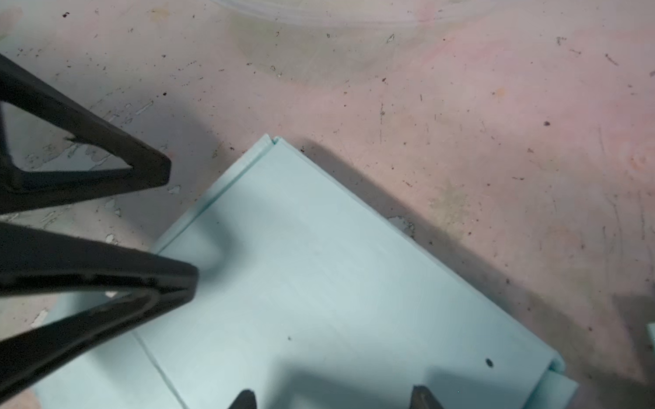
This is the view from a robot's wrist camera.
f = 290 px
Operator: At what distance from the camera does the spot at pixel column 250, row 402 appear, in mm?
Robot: 83mm
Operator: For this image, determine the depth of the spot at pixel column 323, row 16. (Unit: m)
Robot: 0.251m
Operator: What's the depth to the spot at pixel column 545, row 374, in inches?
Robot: 3.6in
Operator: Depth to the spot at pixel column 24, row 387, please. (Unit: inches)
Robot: 3.0in
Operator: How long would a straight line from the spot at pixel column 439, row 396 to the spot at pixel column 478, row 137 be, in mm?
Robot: 142mm
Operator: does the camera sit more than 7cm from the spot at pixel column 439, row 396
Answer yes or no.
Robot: Yes
